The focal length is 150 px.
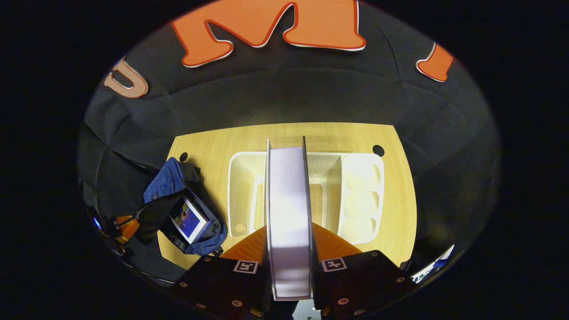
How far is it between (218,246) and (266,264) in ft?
1.374

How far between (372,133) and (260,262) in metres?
0.589

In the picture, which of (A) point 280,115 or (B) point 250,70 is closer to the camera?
(B) point 250,70

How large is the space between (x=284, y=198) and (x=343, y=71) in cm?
33.1

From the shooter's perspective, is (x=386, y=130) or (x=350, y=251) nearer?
(x=350, y=251)

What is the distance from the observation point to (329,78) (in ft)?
0.915

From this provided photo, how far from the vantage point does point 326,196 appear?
0.410 m

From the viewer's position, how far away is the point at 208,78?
10.01 inches

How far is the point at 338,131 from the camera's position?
0.502 m

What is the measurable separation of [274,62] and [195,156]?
524 mm

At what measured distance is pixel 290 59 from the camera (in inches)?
8.79

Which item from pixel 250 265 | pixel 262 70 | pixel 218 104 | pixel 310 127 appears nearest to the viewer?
pixel 250 265

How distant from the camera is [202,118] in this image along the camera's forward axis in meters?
0.462

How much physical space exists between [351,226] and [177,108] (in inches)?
25.38

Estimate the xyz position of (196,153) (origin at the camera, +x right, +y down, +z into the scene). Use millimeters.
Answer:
(-390, -48, 541)

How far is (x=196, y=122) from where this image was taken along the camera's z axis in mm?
483

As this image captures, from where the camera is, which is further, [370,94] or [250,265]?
[370,94]

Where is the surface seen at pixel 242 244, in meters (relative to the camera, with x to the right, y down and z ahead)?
(-0.036, 0.078, 0.099)

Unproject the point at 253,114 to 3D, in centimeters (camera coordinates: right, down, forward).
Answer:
(-11.2, -19.0, 46.2)

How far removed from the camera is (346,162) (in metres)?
0.274

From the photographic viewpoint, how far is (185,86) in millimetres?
268

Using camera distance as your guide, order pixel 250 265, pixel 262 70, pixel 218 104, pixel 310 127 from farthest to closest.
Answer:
pixel 310 127 → pixel 218 104 → pixel 262 70 → pixel 250 265

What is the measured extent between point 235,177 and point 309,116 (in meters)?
0.338
